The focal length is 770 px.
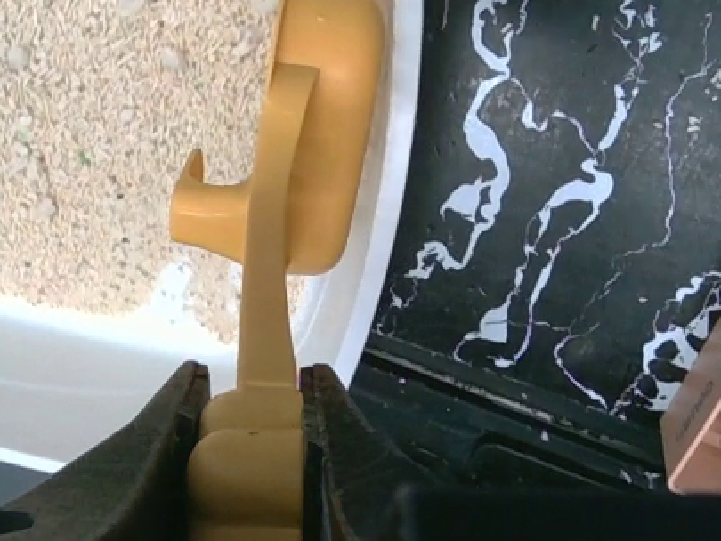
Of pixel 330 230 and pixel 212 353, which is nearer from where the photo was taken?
pixel 330 230

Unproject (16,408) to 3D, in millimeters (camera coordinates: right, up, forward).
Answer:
(-167, -67, 361)

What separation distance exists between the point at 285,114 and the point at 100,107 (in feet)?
0.570

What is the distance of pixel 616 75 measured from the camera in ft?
0.984

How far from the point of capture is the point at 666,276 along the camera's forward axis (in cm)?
33.0

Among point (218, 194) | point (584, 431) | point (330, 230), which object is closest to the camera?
point (218, 194)

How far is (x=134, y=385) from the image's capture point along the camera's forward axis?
1.248 feet

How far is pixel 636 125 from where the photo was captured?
1.006ft

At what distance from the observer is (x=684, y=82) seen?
296 millimetres

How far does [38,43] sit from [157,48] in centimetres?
5.4

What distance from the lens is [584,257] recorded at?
33.5cm

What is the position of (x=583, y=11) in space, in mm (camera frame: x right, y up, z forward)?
(81, 95, 293)

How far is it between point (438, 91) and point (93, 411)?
0.727ft

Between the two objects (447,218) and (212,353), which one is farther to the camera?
(212,353)

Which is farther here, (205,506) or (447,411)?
(447,411)

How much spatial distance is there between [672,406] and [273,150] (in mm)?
248

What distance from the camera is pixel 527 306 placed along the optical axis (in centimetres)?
35.2

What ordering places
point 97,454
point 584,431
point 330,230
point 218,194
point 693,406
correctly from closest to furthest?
point 97,454
point 218,194
point 330,230
point 693,406
point 584,431

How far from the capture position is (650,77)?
298mm

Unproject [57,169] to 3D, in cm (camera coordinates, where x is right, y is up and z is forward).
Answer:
(-14.1, 4.7, 34.9)

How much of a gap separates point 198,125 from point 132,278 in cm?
8.8

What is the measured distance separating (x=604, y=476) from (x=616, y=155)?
15.9 centimetres

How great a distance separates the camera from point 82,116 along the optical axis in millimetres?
336
